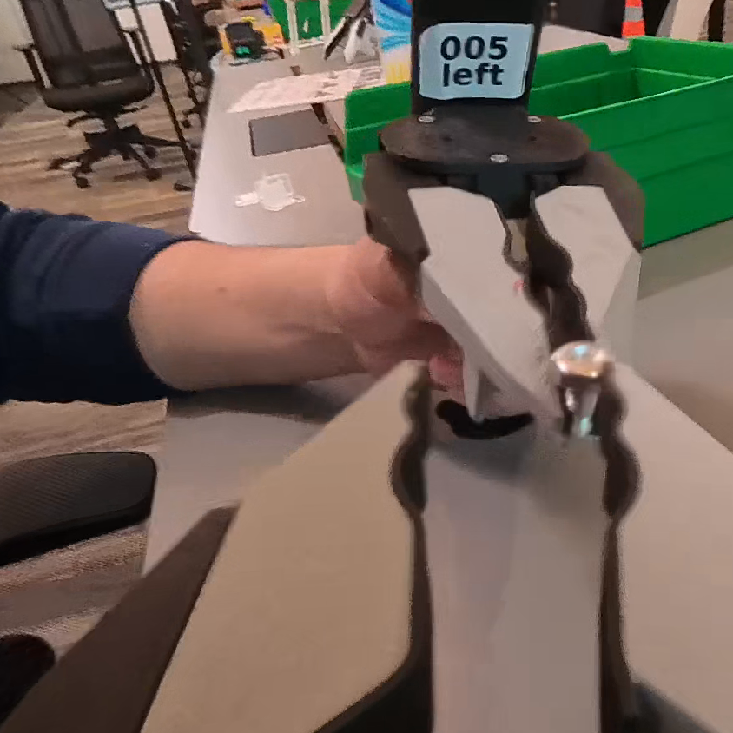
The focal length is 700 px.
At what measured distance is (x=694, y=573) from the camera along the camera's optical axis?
0.247 feet

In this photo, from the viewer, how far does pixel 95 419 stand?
6.703ft

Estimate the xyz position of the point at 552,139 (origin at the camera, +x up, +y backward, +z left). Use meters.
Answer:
(0.081, -0.249, -0.068)

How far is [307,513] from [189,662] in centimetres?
2.5

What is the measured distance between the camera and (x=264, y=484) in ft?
0.337

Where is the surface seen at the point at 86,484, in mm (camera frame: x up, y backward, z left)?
(-75, -476, 165)

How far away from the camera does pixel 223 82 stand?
5.155 feet

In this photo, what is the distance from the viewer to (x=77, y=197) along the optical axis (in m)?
4.296

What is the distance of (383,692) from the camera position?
68 mm

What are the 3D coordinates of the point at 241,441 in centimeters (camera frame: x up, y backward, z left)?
(-3.9, -36.7, 5.7)

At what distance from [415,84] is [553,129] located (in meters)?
0.055

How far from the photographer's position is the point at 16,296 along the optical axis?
1.384ft

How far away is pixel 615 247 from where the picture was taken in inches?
7.77

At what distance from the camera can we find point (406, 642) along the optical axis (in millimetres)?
73
